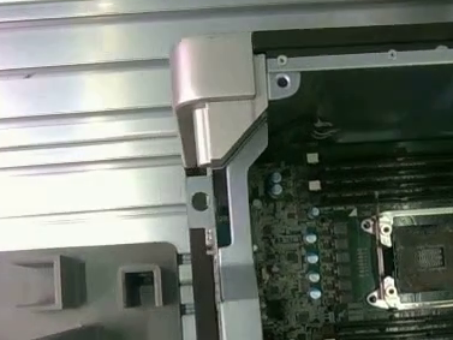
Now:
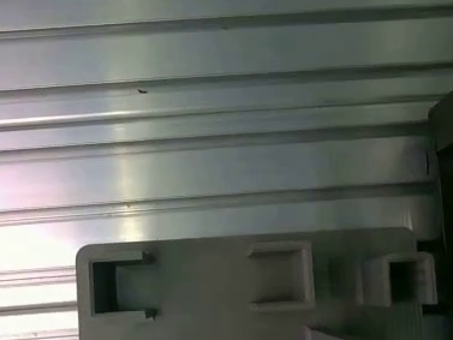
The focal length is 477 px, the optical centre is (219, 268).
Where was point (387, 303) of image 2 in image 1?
[122, 305]
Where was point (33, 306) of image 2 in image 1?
out of view
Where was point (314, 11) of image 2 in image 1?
[102, 64]
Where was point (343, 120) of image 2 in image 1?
[122, 154]
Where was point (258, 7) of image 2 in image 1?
[56, 62]
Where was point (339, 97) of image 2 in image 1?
[120, 135]
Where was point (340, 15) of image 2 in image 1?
[124, 67]
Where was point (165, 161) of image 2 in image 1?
out of view
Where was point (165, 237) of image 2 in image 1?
out of view
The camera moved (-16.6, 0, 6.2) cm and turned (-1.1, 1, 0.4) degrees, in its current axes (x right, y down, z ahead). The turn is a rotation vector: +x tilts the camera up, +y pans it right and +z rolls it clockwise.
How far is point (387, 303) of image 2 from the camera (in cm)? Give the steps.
Match in image 1: (122, 305)
Lens distortion: small
Corrected for the turn = (122, 305) rotated by (1.1, -1, -0.4) degrees = (114, 297)
Shift in x = 114 - 387 = -273 px
Pixels from centre = 114 - 219 = -105 px
Depth = (focal length * move right - pixels from centre * move ahead) / shift = (477 * (-16.6) - (-105) * 6.2) / (-273) = (-7918.2 - (-651)) / (-273) = -7267.2 / (-273) = 26.6 cm
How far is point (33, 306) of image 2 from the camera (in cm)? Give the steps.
Match in image 1: out of view, so can't triangulate
Depth: about 30.4 cm
